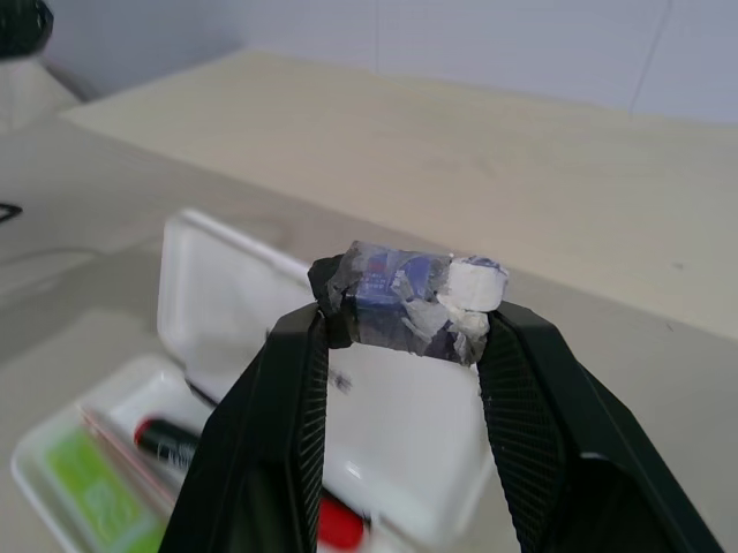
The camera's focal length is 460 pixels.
Which is nearer to us in this shot, the spot at [419, 325] or the spot at [99, 454]? Answer in a sentence.

The spot at [419, 325] is the nearer one.

Quick one: depth of the spot at [445, 353]? Tell me briefly.

8.8 cm.

does the camera sit more than 20 cm from the spot at [502, 270]
Answer yes or no.

no

What distance is the spot at [145, 384] from the camera at? Tell me briefly.

Roughly 26.6 cm from the viewpoint.

